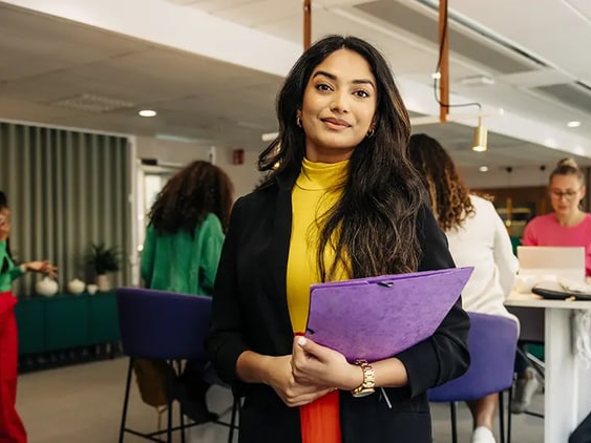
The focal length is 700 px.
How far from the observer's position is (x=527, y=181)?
39.2ft

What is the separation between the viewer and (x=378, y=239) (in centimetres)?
116

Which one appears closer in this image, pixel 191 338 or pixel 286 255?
pixel 286 255

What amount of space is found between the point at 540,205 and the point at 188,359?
33.8ft

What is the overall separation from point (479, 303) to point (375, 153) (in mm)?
1562

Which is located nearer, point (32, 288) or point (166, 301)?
point (166, 301)

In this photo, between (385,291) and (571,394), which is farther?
(571,394)

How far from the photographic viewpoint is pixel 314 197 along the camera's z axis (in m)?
1.25

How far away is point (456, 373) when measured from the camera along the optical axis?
119 cm

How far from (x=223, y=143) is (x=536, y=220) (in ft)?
16.2

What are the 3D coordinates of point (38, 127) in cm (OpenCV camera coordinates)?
(-247, -90, 688)

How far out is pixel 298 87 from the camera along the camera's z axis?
1.26 m

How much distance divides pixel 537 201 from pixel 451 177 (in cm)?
1015

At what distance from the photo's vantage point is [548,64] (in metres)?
5.02

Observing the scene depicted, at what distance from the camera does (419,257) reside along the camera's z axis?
1.19m

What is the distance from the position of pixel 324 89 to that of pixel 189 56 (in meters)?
3.04

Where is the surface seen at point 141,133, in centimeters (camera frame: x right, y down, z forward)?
(-165, -94, 759)

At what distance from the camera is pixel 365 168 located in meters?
1.23

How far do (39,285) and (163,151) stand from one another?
227 cm

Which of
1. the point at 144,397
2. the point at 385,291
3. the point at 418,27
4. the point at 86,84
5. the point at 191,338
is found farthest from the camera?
the point at 86,84

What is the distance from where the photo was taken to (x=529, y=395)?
3.81 m

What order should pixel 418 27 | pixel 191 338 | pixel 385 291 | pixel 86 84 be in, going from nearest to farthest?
1. pixel 385 291
2. pixel 191 338
3. pixel 418 27
4. pixel 86 84

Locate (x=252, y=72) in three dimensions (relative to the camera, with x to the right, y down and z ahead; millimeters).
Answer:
(-276, -957, 4526)
